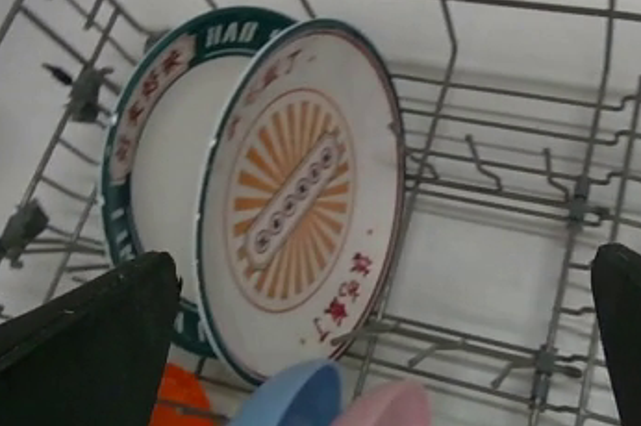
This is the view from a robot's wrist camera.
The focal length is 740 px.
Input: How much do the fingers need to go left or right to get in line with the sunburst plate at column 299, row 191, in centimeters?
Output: 5.4 centimeters left.
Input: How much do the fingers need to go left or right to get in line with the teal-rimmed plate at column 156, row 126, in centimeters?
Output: 12.2 centimeters left.
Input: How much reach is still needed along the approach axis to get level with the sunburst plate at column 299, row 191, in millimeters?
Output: 168 millimeters.
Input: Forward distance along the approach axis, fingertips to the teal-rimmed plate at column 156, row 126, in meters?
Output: 0.174 meters.
